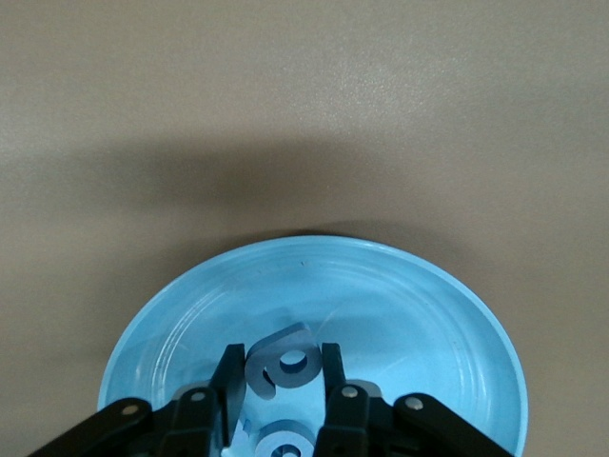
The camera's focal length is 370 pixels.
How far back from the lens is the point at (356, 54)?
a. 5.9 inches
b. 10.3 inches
a. 5.9 inches

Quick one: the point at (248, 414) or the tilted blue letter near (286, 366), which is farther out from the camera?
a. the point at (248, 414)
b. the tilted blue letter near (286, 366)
a. the point at (248, 414)

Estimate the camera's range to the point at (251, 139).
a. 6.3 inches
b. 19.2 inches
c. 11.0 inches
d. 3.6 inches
a. 6.3 inches

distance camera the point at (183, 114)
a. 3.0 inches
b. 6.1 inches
b. 6.1 inches

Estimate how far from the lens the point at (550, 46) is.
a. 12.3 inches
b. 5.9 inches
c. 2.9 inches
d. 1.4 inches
b. 5.9 inches

